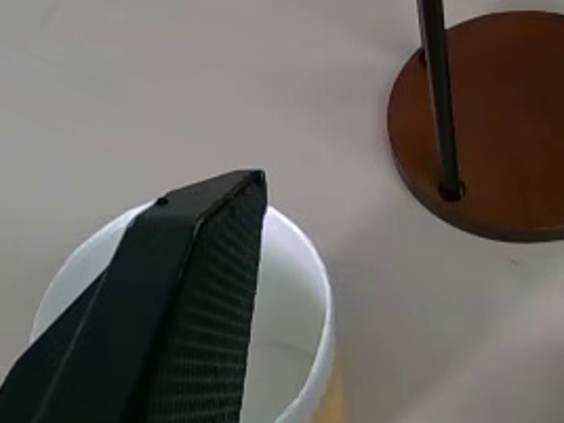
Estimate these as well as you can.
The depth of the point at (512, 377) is 0.268 m.
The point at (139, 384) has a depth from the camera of 0.066 m.
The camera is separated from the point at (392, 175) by 0.315 m.
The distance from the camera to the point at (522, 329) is 0.275 m.
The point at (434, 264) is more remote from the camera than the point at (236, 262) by 0.200 m.
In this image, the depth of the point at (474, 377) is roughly 0.271 m.
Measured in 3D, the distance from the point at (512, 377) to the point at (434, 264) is 0.048 m.
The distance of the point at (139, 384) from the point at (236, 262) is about 0.028 m.
